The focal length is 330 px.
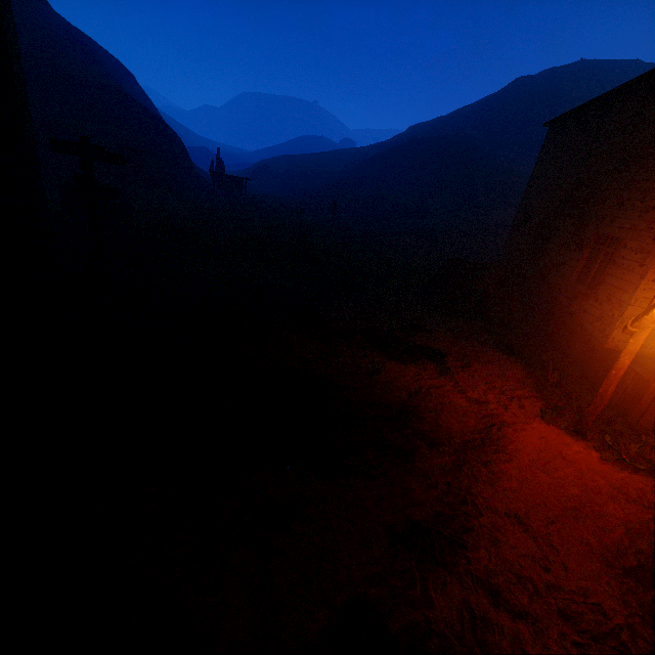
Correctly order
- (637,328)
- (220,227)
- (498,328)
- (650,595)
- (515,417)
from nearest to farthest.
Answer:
(650,595) → (637,328) → (515,417) → (498,328) → (220,227)

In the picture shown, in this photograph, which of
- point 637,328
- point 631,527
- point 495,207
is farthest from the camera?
point 495,207

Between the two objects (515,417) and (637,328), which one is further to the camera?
(515,417)

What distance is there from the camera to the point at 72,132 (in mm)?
21203

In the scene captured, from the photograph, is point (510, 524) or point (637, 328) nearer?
point (510, 524)

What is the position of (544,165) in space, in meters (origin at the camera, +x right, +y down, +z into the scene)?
(9.12, -6.80, 13.73)

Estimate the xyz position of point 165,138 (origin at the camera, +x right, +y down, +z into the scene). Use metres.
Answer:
(-14.29, -16.63, 28.84)

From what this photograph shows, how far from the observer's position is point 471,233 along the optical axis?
24.1m

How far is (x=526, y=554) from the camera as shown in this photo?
377 centimetres

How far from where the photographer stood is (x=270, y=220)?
74.9 feet

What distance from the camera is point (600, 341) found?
7824 mm

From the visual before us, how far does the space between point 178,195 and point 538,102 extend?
157 ft

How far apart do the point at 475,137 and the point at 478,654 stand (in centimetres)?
4782

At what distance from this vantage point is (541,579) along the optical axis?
3.52 metres

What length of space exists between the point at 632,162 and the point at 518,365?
5.88 metres

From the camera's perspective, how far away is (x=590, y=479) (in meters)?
5.05

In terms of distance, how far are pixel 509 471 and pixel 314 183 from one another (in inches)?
1891

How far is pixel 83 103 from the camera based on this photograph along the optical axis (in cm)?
2394

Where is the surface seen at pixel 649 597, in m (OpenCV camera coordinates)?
(3.48, 2.92, 3.54)

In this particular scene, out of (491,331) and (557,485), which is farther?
(491,331)

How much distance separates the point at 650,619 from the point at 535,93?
59435 mm

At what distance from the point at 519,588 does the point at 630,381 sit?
5.55 m

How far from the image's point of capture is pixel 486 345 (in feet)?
30.1
